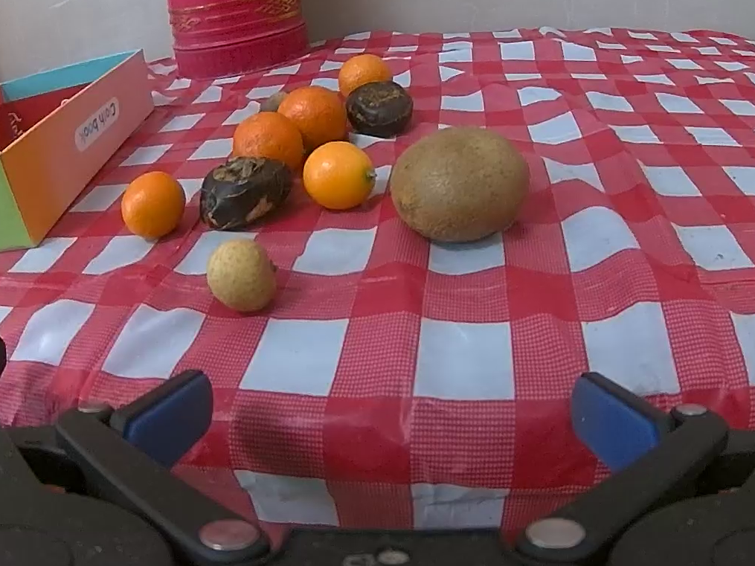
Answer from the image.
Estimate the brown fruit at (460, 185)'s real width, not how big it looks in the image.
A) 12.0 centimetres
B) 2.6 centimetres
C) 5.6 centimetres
C
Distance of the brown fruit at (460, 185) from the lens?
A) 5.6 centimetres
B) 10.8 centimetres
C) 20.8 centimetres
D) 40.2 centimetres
C
